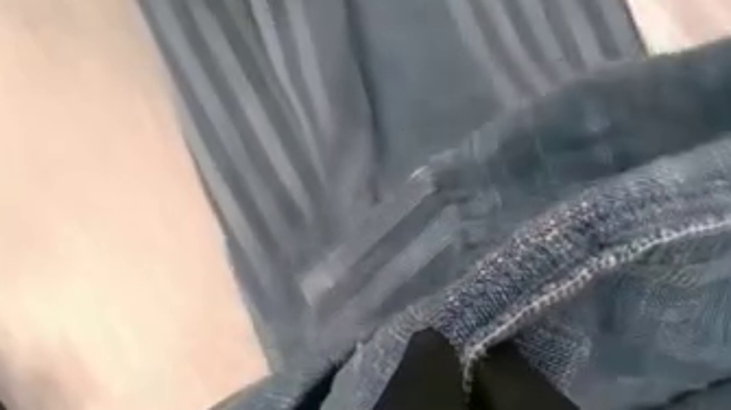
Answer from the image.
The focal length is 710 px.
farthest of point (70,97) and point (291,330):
point (70,97)
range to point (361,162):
32.6 cm
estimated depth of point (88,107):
37.8 cm
